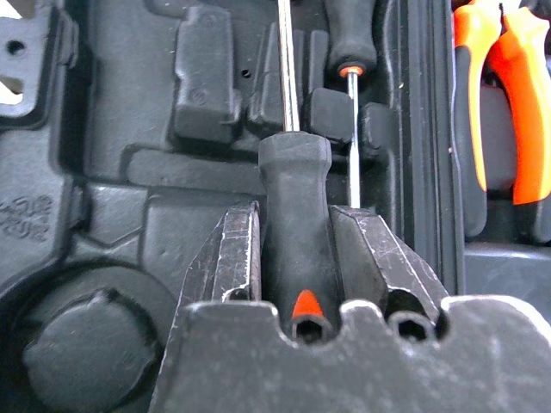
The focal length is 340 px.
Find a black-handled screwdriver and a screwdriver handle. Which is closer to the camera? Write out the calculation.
Black-handled screwdriver: pixel (299, 262), depth ≈ 8.5 cm
Screwdriver handle: pixel (349, 16), depth ≈ 13.9 cm
Compare the depths: 8.5 < 13.9
Closer: black-handled screwdriver
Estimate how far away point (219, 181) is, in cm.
12.2
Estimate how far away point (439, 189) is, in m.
0.13
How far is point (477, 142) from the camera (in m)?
0.14
